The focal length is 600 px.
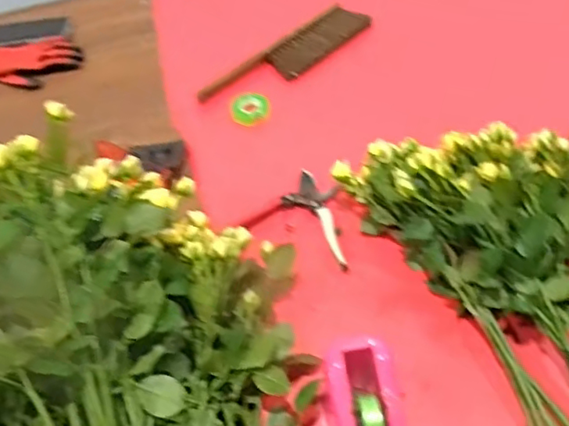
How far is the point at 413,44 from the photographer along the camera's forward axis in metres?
1.177

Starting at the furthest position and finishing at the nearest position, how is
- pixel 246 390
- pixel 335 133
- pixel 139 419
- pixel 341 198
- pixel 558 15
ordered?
1. pixel 558 15
2. pixel 335 133
3. pixel 341 198
4. pixel 246 390
5. pixel 139 419

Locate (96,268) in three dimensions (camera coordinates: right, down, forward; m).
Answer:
(-0.190, 0.056, 0.612)

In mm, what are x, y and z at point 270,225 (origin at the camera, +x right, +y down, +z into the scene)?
(-19, 17, 827)

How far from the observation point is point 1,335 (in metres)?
0.567

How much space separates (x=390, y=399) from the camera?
1.888ft

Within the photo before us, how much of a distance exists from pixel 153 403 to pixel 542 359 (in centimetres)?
43.4

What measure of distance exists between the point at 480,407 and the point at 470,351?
0.212ft

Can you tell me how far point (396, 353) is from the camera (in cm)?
69.7

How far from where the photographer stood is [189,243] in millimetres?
696

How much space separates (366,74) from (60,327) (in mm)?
734

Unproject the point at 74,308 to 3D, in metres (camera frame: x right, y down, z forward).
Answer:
(-0.198, 0.091, 0.574)

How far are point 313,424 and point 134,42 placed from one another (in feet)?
2.774

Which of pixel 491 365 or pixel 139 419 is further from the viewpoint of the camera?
pixel 491 365

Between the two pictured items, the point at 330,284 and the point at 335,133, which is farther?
the point at 335,133

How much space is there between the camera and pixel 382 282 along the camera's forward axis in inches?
30.00

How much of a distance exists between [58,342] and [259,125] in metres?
0.552

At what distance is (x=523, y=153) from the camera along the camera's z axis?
2.476 feet

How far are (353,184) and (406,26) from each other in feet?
1.748

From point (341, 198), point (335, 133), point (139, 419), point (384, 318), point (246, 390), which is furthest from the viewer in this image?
point (335, 133)

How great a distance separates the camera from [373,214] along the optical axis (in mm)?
802

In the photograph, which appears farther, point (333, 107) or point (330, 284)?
point (333, 107)

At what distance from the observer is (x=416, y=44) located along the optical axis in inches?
46.48
